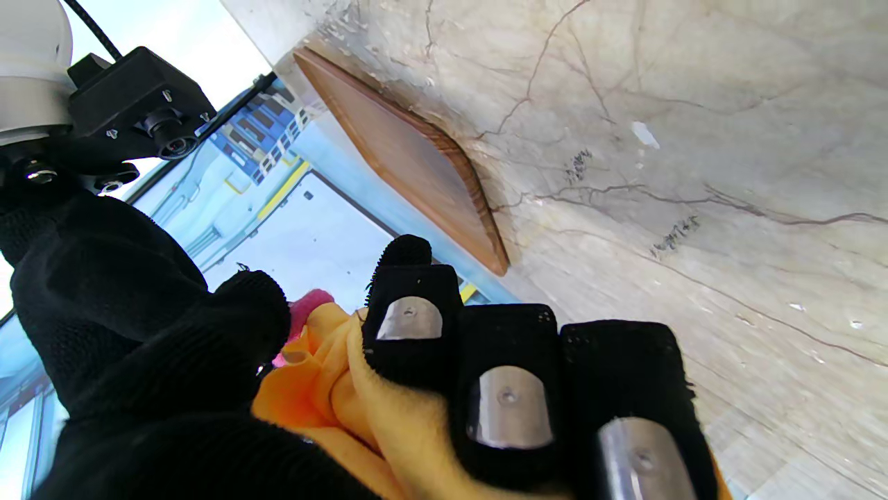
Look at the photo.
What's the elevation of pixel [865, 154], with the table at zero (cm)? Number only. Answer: 0.0
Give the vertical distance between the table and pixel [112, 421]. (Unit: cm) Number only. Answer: 14.6
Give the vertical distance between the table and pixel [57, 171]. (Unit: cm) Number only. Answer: 17.4
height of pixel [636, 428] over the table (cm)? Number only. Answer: 9.0
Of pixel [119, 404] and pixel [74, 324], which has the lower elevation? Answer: pixel [119, 404]
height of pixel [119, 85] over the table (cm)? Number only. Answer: 12.9
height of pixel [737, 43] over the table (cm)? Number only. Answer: 0.0
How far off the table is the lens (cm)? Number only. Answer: 10.1
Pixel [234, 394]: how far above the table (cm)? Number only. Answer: 13.7
